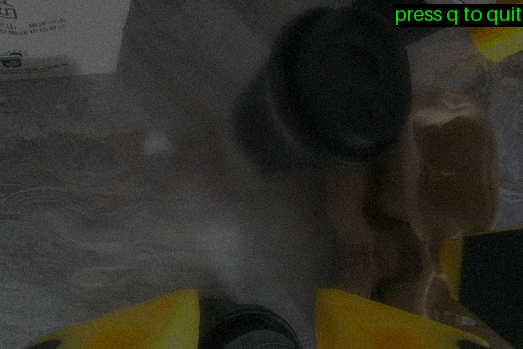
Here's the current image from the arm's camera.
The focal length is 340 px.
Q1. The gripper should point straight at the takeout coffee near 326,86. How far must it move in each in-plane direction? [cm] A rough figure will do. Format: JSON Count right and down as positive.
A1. {"right_cm": 3, "down_cm": -4}

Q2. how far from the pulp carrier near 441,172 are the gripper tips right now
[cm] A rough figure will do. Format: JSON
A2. {"estimate_cm": 24}

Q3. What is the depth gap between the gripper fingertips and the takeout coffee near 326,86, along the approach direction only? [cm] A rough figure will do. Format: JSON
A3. {"estimate_cm": 9}

